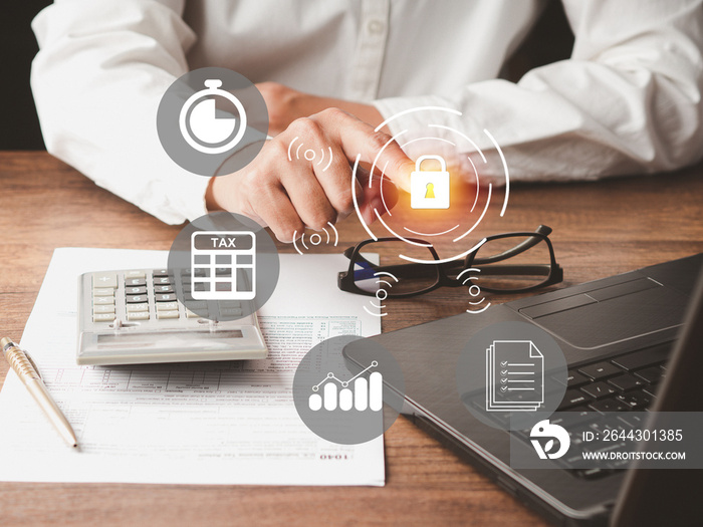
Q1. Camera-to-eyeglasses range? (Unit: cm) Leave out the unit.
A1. 68.7

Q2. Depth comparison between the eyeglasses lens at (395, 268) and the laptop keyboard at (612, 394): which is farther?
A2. eyeglasses lens

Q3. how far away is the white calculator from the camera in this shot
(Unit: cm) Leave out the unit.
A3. 57.6

